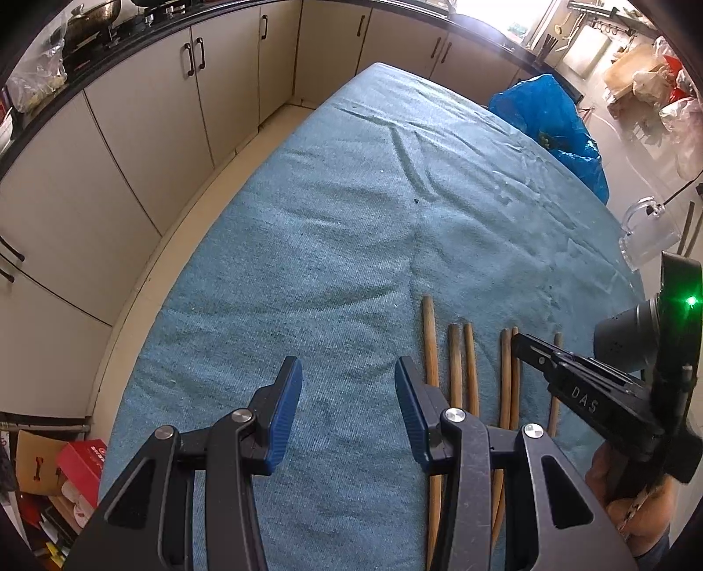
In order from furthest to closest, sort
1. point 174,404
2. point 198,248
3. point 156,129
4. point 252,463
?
1. point 156,129
2. point 198,248
3. point 174,404
4. point 252,463

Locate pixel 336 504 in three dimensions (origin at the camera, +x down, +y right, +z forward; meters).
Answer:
(0.128, -0.008, 0.127)

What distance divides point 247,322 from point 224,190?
1122 millimetres

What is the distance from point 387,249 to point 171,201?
3.230ft

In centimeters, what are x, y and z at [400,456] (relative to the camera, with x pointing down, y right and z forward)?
(10.3, 3.2, 14.7)

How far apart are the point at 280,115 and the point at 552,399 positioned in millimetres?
1706

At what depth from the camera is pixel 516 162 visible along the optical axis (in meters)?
0.307

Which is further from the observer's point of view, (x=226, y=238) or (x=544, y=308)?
(x=544, y=308)

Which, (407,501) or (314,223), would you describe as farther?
(314,223)

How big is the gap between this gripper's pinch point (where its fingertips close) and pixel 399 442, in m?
0.070

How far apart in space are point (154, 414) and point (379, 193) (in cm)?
23.8

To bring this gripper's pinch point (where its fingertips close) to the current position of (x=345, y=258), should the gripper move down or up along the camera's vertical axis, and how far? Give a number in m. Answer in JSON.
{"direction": "up", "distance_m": 0.060}

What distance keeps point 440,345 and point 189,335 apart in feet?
0.553

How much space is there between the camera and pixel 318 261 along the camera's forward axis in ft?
0.603

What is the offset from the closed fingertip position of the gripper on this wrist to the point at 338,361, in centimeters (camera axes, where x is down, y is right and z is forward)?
(0.7, -0.6, 3.2)

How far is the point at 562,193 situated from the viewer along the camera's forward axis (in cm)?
31.6

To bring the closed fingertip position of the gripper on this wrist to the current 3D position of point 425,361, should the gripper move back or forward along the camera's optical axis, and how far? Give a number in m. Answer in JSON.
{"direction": "forward", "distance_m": 0.042}

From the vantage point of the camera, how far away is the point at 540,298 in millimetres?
219

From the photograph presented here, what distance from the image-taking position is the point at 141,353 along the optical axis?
0.134 m

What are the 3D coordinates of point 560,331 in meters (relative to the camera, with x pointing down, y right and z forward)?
(0.039, 0.216, 0.211)

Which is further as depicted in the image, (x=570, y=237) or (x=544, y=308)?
(x=570, y=237)

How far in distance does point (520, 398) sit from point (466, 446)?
164mm

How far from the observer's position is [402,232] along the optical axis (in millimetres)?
208

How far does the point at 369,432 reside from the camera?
14.9cm

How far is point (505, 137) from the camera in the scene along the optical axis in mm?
332

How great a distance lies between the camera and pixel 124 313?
74.6cm

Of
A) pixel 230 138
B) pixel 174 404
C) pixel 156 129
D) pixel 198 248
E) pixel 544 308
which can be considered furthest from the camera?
pixel 230 138
